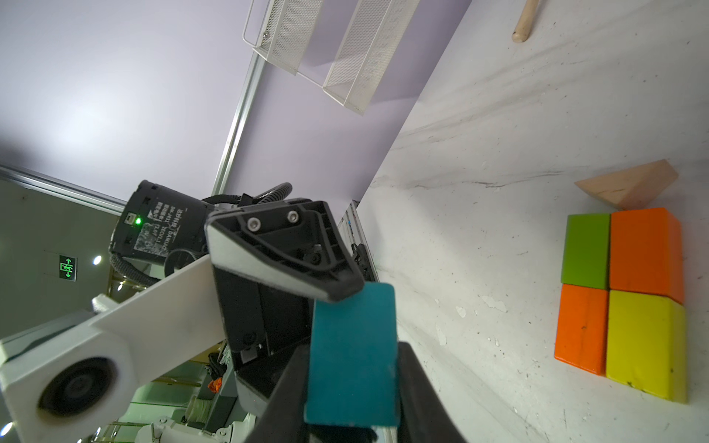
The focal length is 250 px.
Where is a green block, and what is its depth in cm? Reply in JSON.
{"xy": [584, 250], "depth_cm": 21.4}
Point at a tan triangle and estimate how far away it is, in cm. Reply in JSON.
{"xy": [629, 187], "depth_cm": 20.1}
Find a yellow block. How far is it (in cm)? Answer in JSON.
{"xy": [644, 345], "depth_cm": 16.8}
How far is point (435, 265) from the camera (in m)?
0.405
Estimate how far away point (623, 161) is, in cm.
23.4
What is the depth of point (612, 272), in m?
0.194
